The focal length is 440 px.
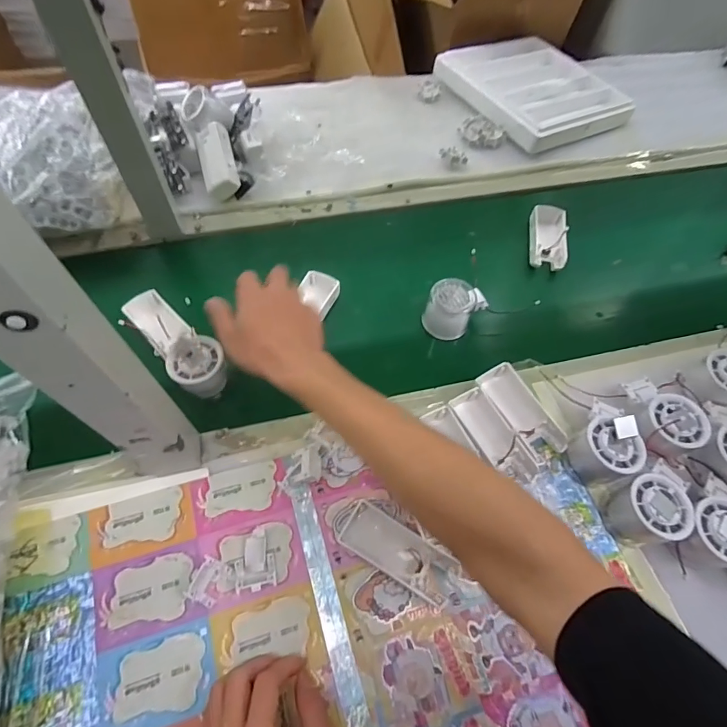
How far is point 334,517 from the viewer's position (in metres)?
0.429

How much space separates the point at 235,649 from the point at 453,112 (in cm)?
82.5

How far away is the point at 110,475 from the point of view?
1.417 ft

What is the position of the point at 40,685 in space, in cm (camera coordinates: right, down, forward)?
(-25.8, 25.8, 35.1)

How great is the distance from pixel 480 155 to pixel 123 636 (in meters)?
0.782

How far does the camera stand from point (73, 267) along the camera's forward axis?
0.577 metres

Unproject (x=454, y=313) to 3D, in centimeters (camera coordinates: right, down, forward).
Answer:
(11.1, -6.1, 53.3)

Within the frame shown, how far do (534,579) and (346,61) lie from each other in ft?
4.459

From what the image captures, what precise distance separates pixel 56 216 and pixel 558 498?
2.191 feet

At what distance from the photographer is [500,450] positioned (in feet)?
1.525

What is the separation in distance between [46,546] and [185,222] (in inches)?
16.78

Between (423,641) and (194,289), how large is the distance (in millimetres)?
565

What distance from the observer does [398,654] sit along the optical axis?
0.378 meters

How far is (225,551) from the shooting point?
0.403m

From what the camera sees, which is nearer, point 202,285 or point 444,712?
point 444,712

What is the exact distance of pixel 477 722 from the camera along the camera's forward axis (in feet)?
1.180

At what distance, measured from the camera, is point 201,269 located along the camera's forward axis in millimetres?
676

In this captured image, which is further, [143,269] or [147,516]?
[143,269]

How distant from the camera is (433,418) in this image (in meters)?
0.472

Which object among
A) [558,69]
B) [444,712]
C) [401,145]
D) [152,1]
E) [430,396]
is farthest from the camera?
[152,1]

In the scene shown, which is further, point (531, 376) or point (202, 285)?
point (202, 285)

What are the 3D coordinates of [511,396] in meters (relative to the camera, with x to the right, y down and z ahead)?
(0.167, 0.038, 0.496)

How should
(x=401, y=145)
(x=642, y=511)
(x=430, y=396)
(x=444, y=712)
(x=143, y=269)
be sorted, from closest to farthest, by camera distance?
(x=444, y=712) < (x=642, y=511) < (x=430, y=396) < (x=143, y=269) < (x=401, y=145)
